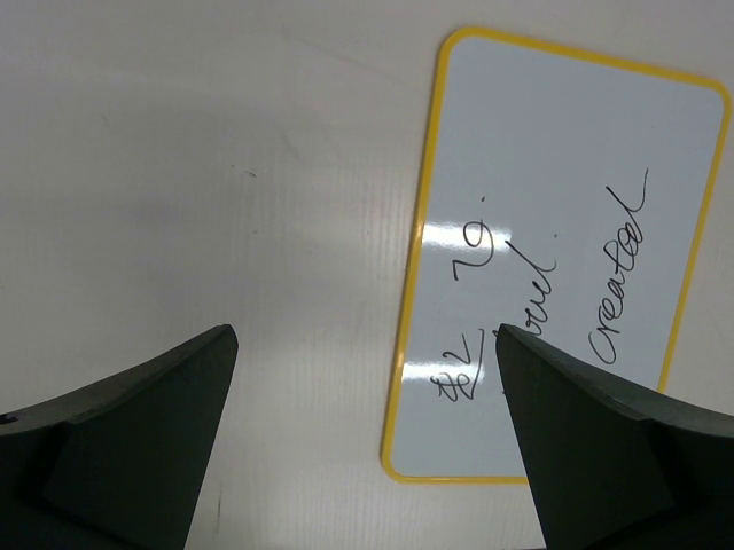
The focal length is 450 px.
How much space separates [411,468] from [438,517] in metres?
0.05

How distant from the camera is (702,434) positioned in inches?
2.39

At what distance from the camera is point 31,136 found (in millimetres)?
242

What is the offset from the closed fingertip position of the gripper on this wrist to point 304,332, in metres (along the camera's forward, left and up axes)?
(0.137, 0.040, -0.015)

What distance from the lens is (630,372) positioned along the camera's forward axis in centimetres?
33.1

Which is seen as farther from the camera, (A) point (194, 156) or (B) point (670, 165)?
(B) point (670, 165)

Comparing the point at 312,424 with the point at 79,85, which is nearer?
the point at 79,85

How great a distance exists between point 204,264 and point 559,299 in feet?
0.77

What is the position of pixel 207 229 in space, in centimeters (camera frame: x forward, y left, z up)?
(26.6, 9.6, 3.1)

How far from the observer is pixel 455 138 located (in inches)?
10.99

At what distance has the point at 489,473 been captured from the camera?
327mm

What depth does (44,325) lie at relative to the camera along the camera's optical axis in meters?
0.26

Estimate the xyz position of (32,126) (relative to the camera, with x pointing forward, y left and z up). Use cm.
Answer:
(24.1, 18.3, 8.4)

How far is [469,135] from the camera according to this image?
0.28 m

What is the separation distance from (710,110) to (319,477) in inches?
14.45

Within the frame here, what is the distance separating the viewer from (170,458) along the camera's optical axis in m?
0.10

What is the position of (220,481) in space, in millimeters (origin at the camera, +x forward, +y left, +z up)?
(296, 99, -132)

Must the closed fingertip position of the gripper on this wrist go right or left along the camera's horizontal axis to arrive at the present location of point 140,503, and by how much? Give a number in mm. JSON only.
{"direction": "left", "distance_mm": 44}

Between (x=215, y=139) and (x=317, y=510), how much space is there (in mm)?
253

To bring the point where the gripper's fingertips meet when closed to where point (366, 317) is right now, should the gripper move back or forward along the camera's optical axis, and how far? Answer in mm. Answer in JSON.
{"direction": "forward", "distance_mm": 142}

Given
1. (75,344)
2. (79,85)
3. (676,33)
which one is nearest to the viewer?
(79,85)

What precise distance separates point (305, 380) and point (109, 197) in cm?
16.0

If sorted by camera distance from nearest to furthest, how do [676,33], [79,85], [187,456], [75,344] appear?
1. [187,456]
2. [79,85]
3. [75,344]
4. [676,33]

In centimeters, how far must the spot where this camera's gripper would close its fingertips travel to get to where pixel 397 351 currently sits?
15.3

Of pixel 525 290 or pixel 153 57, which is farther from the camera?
pixel 525 290

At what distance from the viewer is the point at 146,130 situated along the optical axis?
0.823 feet

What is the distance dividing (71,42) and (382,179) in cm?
18.3
